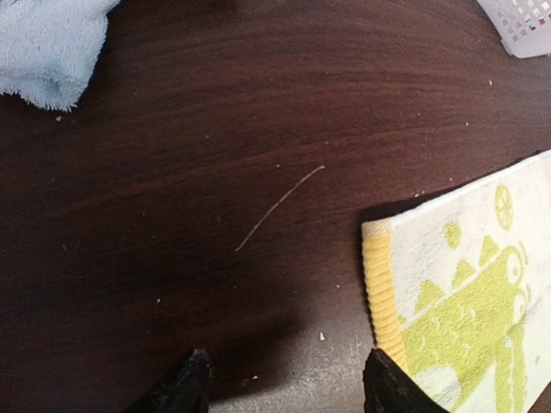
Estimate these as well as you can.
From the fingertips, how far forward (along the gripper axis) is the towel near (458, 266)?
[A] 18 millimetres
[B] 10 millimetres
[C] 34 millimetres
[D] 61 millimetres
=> D
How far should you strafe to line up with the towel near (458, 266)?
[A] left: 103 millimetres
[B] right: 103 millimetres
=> B
